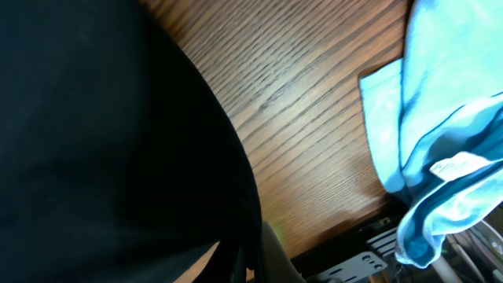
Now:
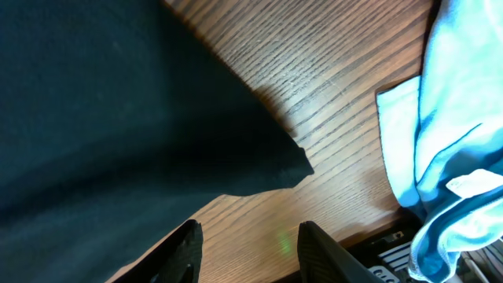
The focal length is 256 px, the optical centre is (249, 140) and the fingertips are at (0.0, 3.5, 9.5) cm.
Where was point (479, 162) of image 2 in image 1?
[462, 145]
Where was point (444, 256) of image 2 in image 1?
[429, 239]
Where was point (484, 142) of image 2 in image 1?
[467, 125]
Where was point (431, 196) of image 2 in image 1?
[416, 180]
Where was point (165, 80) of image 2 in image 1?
[140, 66]
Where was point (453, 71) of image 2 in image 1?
[435, 53]
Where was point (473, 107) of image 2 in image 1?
[456, 89]
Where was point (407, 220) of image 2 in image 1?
[393, 206]
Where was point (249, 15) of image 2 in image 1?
out of view
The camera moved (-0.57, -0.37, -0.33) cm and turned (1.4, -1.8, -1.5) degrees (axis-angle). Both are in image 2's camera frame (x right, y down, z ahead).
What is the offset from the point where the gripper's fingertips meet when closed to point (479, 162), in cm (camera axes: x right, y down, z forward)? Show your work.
Match in image 1: (462, 145)
Lens distortion: small
With the camera's turn undone = (462, 145) rotated by (-1.4, 1.8, 1.5) degrees = (476, 157)
Disparity in y = 157 - 162 = -5 px, too small to triangulate
Depth by eye ≈ 19.4 cm
Right of the camera ≈ 17.7 cm
Down from the camera ≈ 1.7 cm
Offset = (right, down, depth) - fingertips = (17.7, 1.7, 19.4) - (0.0, 3.5, 9.5) = (17.7, -1.8, 9.9) cm
Between the fingers? no
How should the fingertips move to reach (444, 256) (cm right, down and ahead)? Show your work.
Match in image 1: (429, 239)
Lens distortion: small
With the camera's turn undone = (429, 239) rotated by (-1.4, 1.8, 1.5) degrees = (440, 254)
Disparity in x = 440 - 444 = -4 px, too small to triangulate
Depth by eye ≈ 21.8 cm
Right of the camera ≈ 16.9 cm
Down from the camera ≈ 10.0 cm
Offset = (right, down, depth) - fingertips = (16.9, 10.0, 21.8) - (0.0, 3.5, 9.5) = (16.9, 6.5, 12.3) cm
Between the fingers? no
